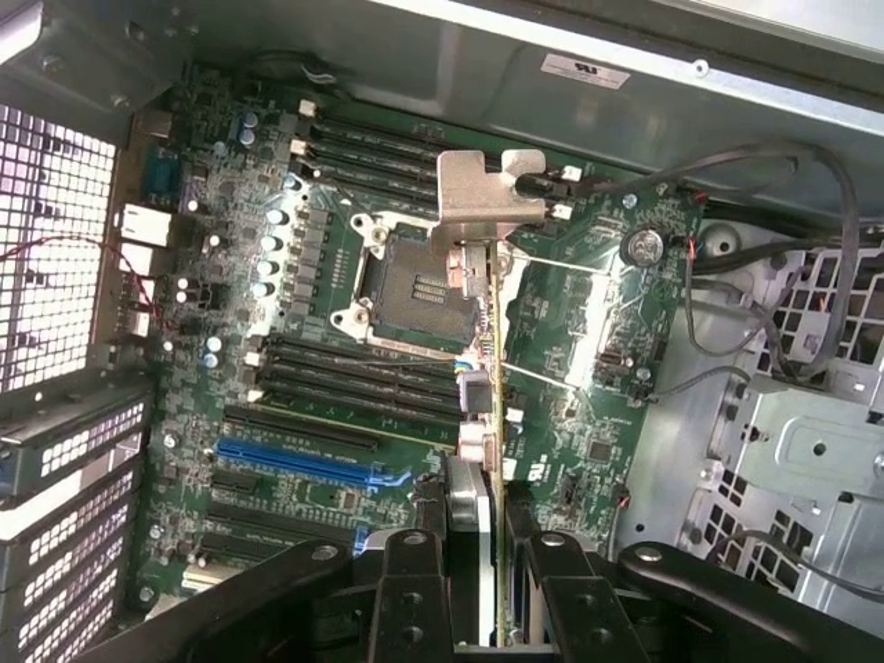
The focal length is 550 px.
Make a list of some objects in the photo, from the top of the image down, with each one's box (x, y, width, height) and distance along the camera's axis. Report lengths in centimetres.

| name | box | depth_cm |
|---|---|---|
| black cable | [232, 48, 116, 50] | 26.4 |
| black cable | [577, 141, 284, 239] | 20.9 |
| black cable | [703, 200, 124, 39] | 32.6 |
| black cable | [692, 239, 148, 37] | 32.8 |
| black cable | [684, 258, 119, 100] | 29.7 |

